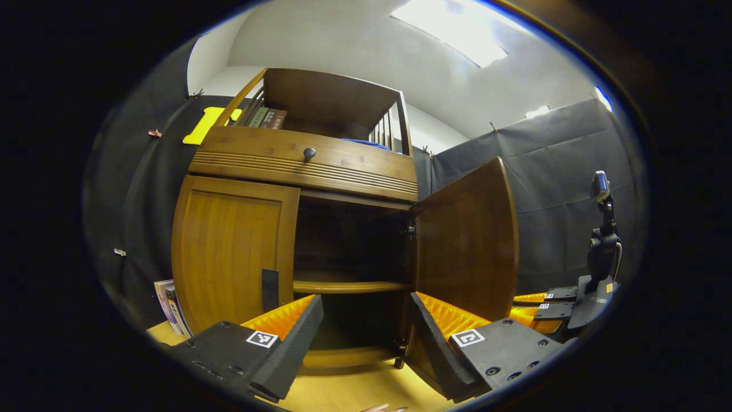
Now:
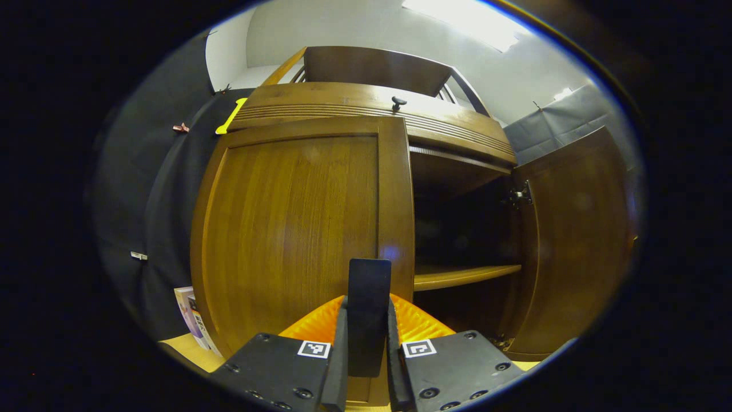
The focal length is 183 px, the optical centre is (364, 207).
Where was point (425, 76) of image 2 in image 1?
[371, 102]
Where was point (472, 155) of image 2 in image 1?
[370, 197]
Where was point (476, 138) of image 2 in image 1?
[377, 182]
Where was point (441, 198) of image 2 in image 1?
[363, 218]
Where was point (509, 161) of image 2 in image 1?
[406, 200]
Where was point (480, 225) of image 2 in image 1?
[387, 246]
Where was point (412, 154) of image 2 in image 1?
[313, 198]
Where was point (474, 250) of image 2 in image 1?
[383, 265]
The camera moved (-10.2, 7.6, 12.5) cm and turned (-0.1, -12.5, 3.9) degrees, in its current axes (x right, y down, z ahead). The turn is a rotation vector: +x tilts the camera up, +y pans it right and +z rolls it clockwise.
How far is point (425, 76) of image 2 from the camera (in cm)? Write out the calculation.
Match in image 1: (371, 102)
Lens distortion: too large to triangulate
Depth ~ 54.9 cm
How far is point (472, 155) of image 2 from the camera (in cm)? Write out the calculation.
Match in image 1: (370, 197)
Lens distortion: too large to triangulate
Depth ~ 27.8 cm
